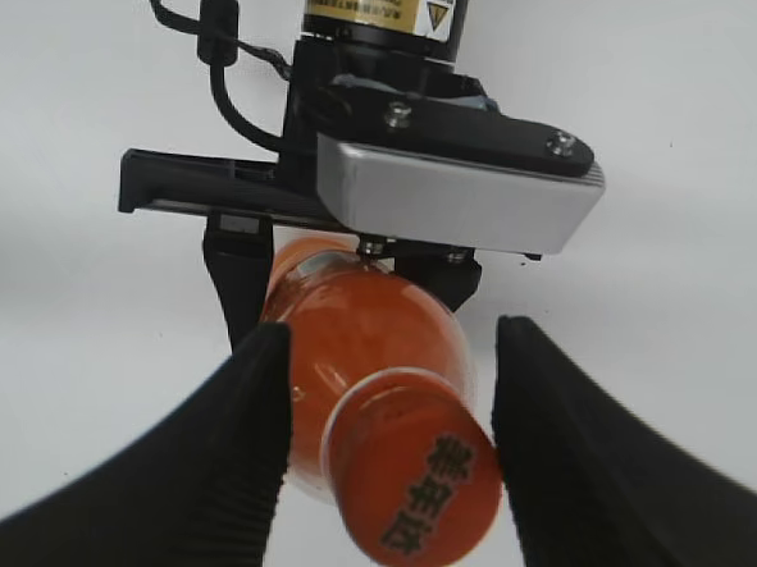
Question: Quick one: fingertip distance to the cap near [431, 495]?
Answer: Approx. 0.9 in.

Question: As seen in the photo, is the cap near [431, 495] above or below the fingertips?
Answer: Below.

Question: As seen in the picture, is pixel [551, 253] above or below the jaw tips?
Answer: Above.

